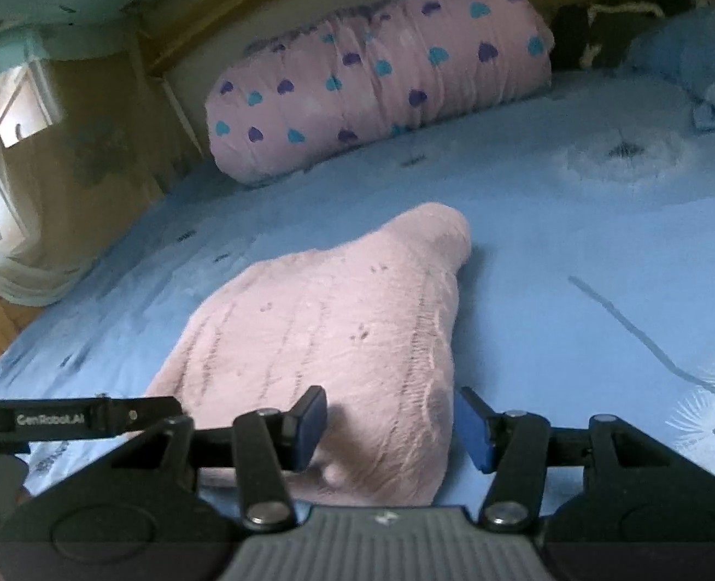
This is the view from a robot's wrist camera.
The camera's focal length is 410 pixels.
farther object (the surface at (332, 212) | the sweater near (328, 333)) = surface at (332, 212)
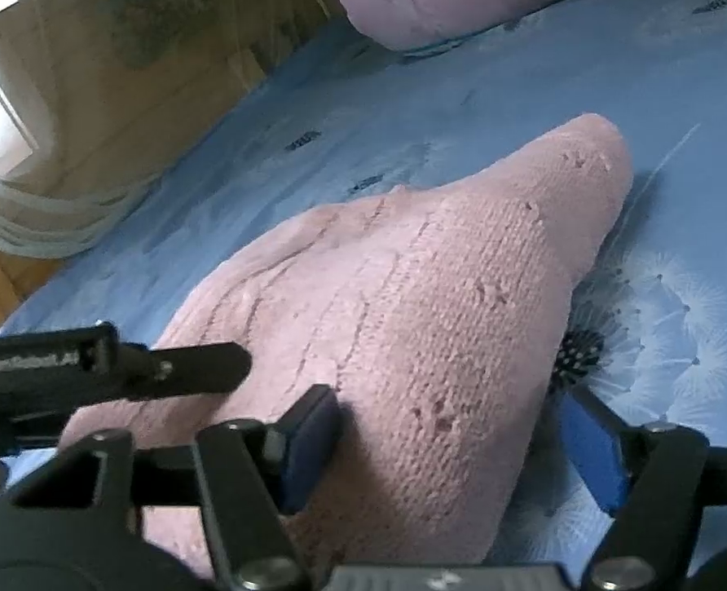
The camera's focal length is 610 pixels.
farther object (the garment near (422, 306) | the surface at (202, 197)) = surface at (202, 197)
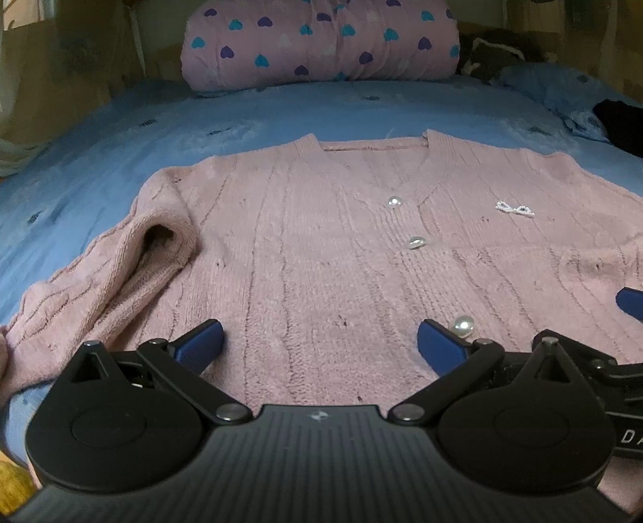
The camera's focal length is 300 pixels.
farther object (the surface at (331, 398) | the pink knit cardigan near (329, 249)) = pink knit cardigan near (329, 249)
